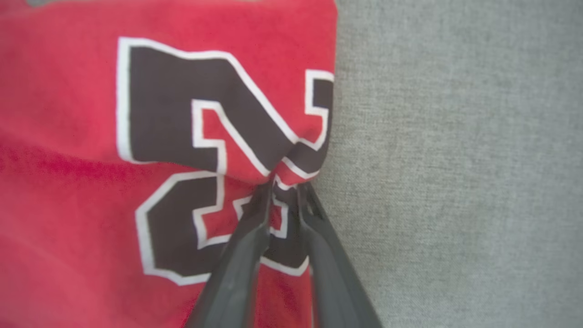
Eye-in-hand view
Prompt: How far into the scene is pixel 291,127, counting from the camera? Roughly is fine. Spell it out.
Response: eight centimetres

Prompt: How far into the scene is pixel 524,161, counting from the camera? Roughly is fine. Spell it out.
Response: ten centimetres

Prompt: How far into the scene is pixel 450,233, counting from the camera? Roughly is fine. Spell it out.
Response: ten centimetres

Prompt: How far into the scene is pixel 389,168, counting from the camera? Roughly is fine. Spell it out.
Response: ten centimetres

Prompt: How far into the scene is pixel 367,234, counting from the camera? Roughly is fine. Spell it out.
Response: ten centimetres

Prompt: How far into the scene is pixel 405,85, counting from the camera? Roughly is fine. Spell it out.
Response: nine centimetres

Prompt: I'd like to know the distance between pixel 367,234 and pixel 291,127. Roughly is fine. Spell it out.
Response: six centimetres

